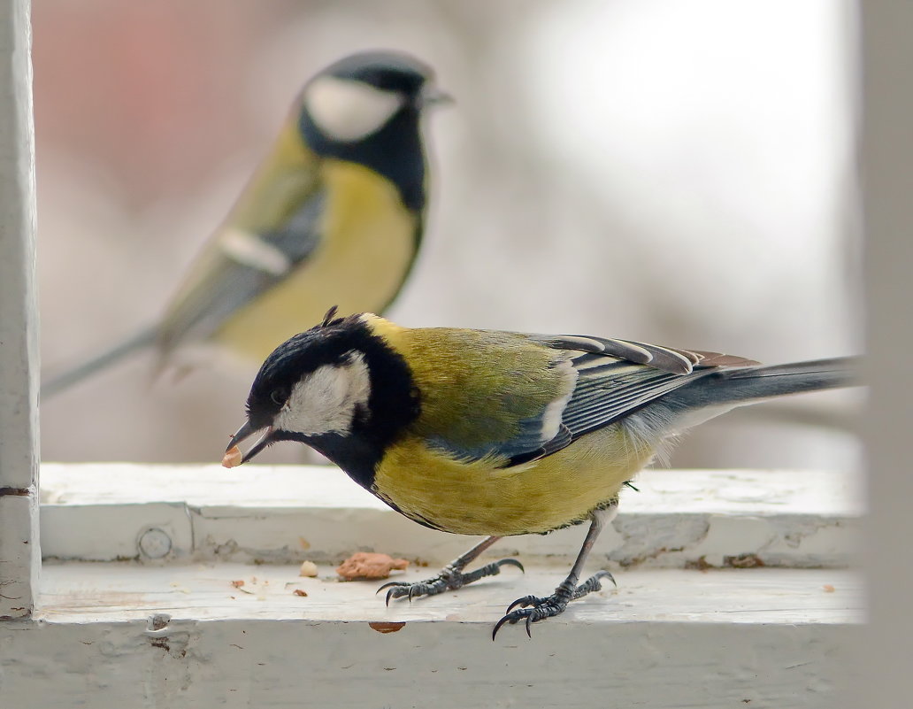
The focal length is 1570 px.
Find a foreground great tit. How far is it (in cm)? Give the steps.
Position in the image: (496, 425)
Opposite edges: (232, 438), (853, 379)
Size in pixels = sqrt((853 - 232)^2 + (438 - 379)^2) = 624 px
Physical size: about 13.0 cm
Depth = focal length * physical size / size in pixels = 1570 * 13.0 / 624 = 32.7 cm
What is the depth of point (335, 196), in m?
0.459
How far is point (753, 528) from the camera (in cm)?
35.3
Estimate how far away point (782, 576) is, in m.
0.347
